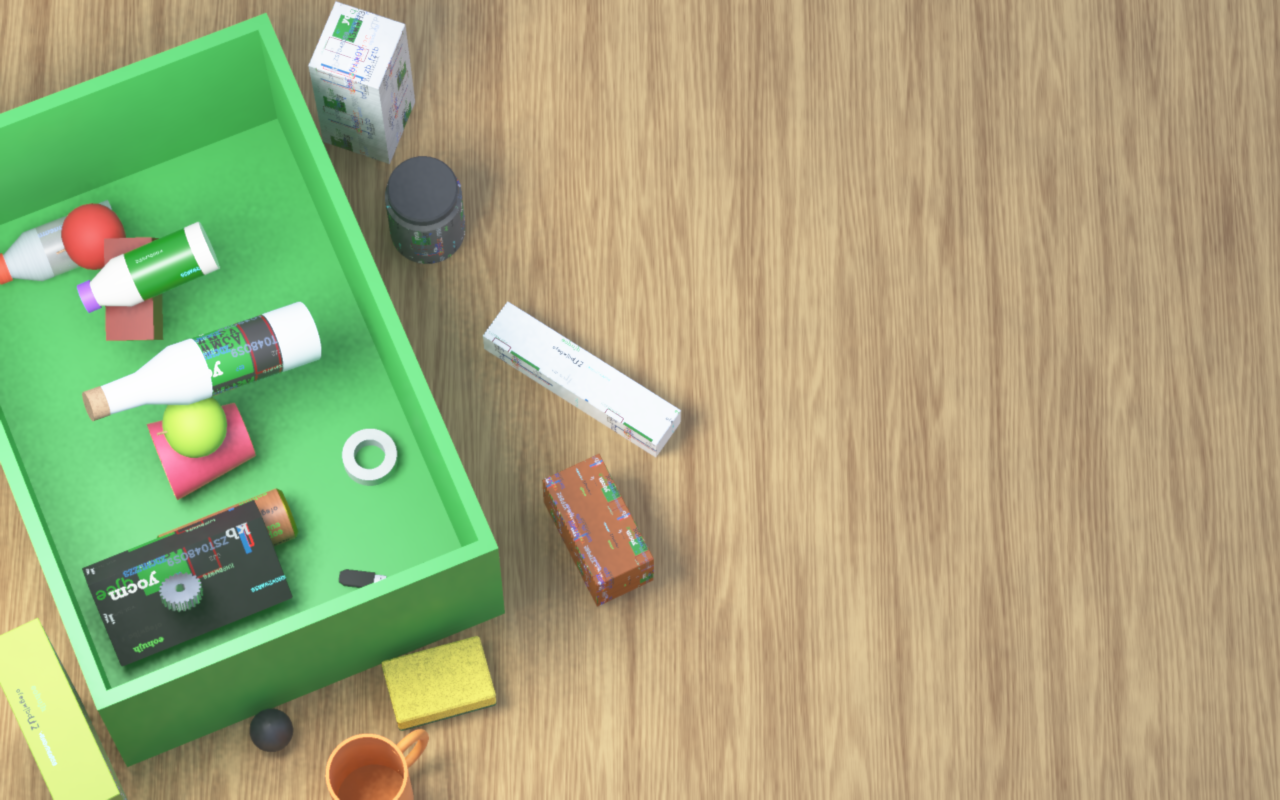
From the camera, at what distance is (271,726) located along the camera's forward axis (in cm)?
362.7

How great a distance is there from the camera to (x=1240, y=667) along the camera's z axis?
369.6 centimetres

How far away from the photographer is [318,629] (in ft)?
11.49

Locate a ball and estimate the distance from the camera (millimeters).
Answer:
(271, 730), 3626 millimeters

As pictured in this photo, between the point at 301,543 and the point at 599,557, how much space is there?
1.011ft

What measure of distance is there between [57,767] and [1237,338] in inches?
50.42

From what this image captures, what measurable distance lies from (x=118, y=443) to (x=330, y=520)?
23.0cm

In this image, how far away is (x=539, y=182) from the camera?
3.87m

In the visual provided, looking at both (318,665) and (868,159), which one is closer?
(318,665)

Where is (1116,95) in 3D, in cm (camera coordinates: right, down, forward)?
(49.7, -31.8, 390.1)

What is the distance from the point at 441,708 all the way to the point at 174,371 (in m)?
0.42

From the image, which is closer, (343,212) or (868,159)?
(343,212)

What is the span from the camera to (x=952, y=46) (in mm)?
3918

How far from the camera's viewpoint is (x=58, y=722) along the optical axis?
3379 millimetres

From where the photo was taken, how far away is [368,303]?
367.4 centimetres

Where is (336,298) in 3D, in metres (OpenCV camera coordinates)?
(-0.310, -0.104, 3.818)

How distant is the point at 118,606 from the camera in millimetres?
3627

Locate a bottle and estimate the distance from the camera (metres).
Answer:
[151, 269], 3.642 metres
